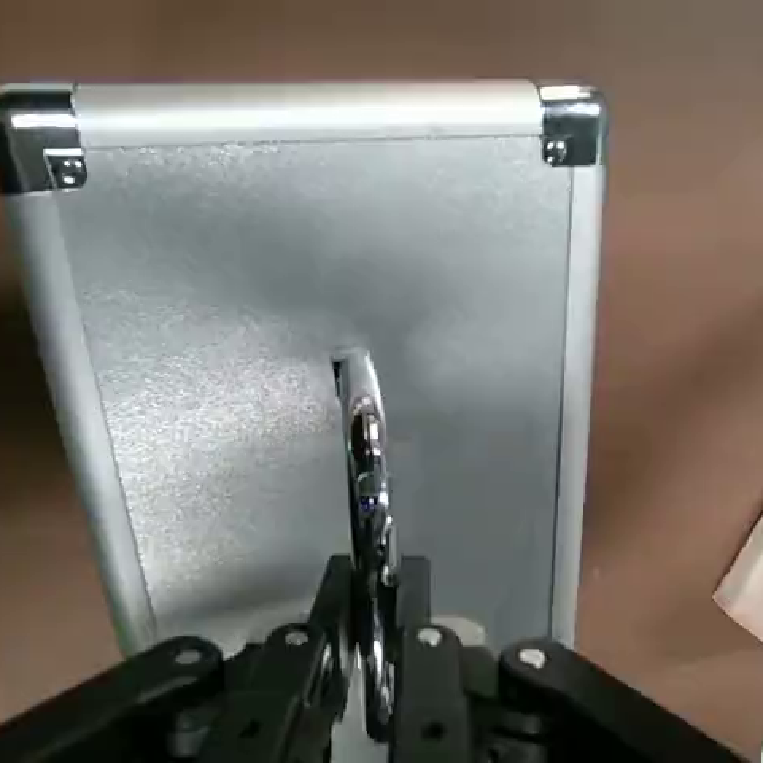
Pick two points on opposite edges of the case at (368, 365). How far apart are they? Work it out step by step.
Physical span ~ 14.8 cm
Edges: (47, 368), (590, 364)
Apparent span = sqrt((590 - 47)**2 + (368 - 364)**2) = 543 px
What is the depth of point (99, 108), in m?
0.138
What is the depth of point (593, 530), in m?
0.416
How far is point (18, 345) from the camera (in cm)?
29.3
